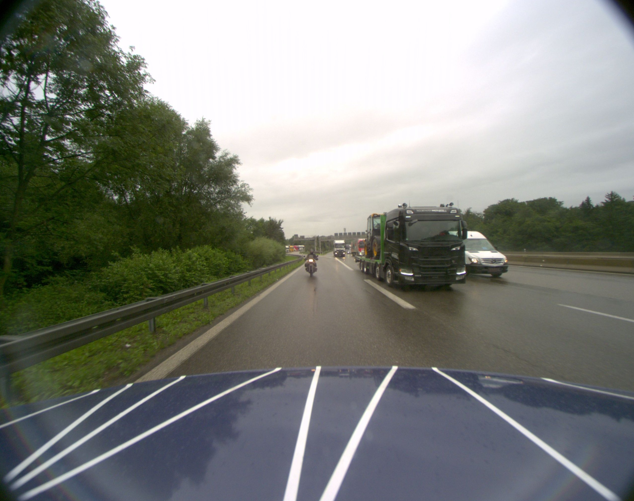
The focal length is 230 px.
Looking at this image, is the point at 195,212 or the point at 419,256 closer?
the point at 419,256

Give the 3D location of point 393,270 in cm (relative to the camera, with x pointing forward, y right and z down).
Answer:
(908, 311, 80)

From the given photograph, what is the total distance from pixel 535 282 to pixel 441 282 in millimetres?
5981

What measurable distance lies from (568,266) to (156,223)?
3121 centimetres

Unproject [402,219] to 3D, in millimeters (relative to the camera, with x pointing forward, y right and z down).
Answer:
(8378, 3178, -1141)

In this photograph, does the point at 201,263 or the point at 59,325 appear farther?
the point at 201,263

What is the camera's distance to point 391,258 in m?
8.76

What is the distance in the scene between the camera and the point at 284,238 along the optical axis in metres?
56.2

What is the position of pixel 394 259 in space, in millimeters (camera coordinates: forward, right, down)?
(8517, 2941, 334)

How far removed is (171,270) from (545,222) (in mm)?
111081

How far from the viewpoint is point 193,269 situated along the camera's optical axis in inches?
558

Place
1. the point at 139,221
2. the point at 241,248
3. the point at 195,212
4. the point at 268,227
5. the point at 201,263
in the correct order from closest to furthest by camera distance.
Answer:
the point at 201,263 → the point at 139,221 → the point at 195,212 → the point at 241,248 → the point at 268,227

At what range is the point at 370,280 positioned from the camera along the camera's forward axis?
40.6 feet

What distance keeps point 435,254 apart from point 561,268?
647 inches

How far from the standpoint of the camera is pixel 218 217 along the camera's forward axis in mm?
20516

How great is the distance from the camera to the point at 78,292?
326 inches

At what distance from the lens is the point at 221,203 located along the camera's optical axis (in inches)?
879

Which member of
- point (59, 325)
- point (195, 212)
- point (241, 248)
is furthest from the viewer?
point (241, 248)

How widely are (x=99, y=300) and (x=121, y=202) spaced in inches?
575

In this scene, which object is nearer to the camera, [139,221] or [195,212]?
[139,221]

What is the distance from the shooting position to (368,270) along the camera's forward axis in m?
13.3

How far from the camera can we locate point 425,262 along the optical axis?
26.8 feet

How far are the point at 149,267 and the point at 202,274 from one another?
4.21 m
